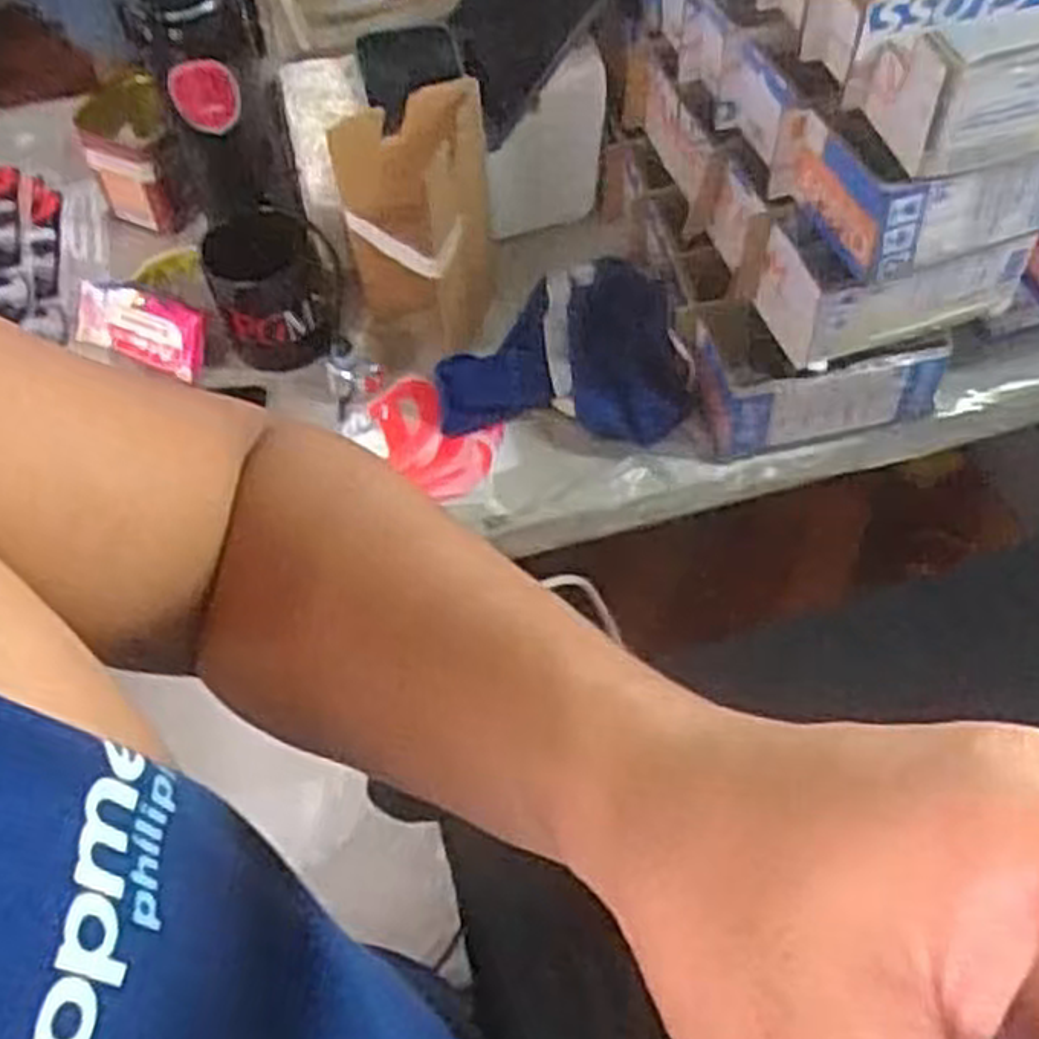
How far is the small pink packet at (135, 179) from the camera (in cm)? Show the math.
Opposite edges: (81, 137), (176, 230)
True size ≈ 11.0 cm
Apparent size = √((176 - 81)² + (230 - 137)²) = 133 px
Focal length ≈ 1140 px
Distance from the camera = focal length · true size / apparent size = 1140 · 11.0 / 133 = 94.3 cm
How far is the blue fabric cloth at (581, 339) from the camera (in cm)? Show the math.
Opposite edges: (433, 372), (691, 372)
True size ≈ 18.8 cm
Apparent size = 691 - 433 = 258 px
Distance from the camera = focal length · true size / apparent size = 1140 · 18.8 / 258 = 83.1 cm
